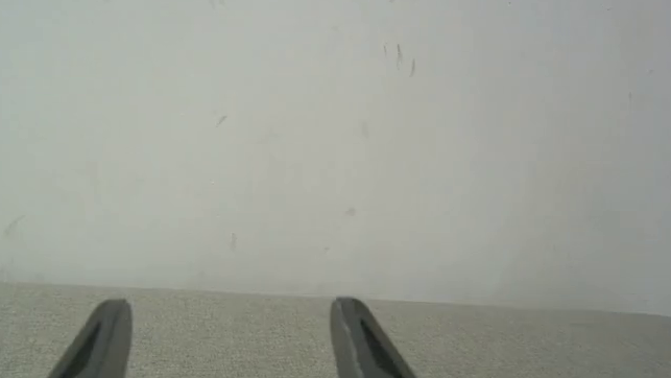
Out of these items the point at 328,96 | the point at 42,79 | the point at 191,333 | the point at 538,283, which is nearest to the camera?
the point at 191,333

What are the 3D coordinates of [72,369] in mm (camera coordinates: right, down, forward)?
(-44, 30, 77)

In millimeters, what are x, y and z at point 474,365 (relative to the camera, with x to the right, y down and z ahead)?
(102, 130, 381)

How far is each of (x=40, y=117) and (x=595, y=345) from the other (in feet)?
1.78

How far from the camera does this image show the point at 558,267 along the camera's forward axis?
0.68 metres

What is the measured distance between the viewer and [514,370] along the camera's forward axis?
1.272 feet

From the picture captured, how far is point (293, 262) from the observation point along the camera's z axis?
1.906 ft

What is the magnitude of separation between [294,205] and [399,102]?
14.7cm

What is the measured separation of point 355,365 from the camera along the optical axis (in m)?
0.09

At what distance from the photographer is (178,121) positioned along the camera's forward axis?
49.7cm

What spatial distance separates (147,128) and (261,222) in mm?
153

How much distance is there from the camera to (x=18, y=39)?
0.43m

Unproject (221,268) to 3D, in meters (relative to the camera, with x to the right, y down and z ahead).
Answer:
(-0.127, 0.088, 0.558)

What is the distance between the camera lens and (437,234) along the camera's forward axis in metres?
0.62

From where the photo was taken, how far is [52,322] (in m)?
0.32

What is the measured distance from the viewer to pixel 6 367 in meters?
0.26

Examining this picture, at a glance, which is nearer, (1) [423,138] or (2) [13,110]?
(2) [13,110]

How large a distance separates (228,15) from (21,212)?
0.920 feet

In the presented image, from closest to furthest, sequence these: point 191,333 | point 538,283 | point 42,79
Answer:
point 191,333
point 42,79
point 538,283

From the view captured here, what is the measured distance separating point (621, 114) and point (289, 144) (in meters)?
0.37

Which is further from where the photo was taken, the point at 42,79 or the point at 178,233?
the point at 178,233

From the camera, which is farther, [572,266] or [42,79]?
[572,266]

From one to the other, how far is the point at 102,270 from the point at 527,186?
48.5 cm
